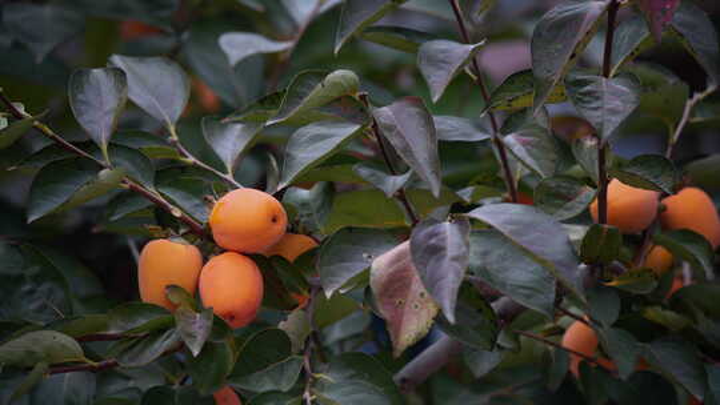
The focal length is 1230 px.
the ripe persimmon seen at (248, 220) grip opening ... 5.0 centimeters
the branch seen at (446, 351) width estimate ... 2.0 centimeters
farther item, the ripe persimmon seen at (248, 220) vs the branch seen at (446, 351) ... the branch
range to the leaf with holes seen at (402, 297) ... 88.1 centimeters
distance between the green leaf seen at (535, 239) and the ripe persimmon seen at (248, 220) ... 23.3 centimeters
